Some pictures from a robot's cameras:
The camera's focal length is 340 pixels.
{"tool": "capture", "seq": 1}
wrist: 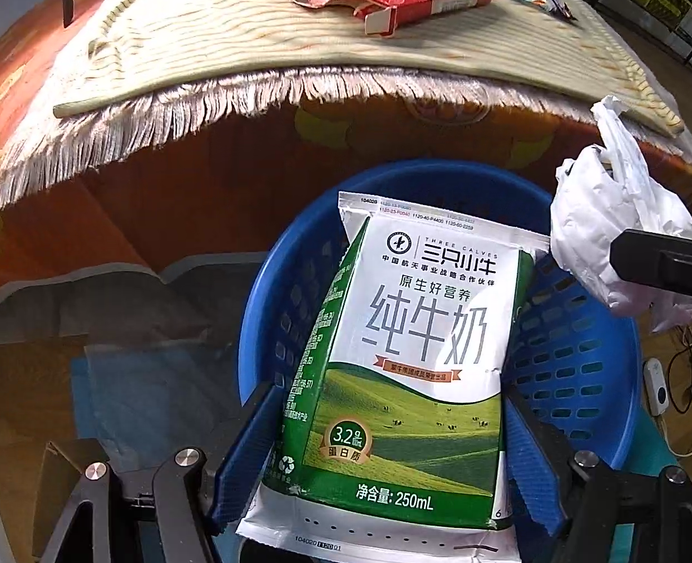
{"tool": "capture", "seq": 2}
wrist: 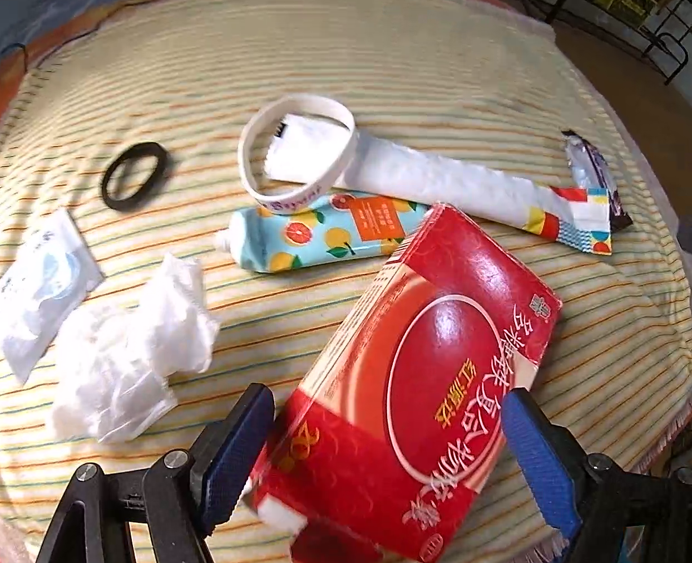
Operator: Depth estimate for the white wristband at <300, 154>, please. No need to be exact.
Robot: approximately 16 cm
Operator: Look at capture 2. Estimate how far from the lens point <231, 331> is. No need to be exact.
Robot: approximately 13 cm
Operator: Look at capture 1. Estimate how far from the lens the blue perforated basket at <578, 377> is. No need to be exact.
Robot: approximately 22 cm
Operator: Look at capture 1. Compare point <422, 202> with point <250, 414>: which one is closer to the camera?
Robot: point <250, 414>
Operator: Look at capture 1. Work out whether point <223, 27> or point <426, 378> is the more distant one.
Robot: point <223, 27>
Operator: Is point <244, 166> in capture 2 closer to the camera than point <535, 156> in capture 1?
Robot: yep
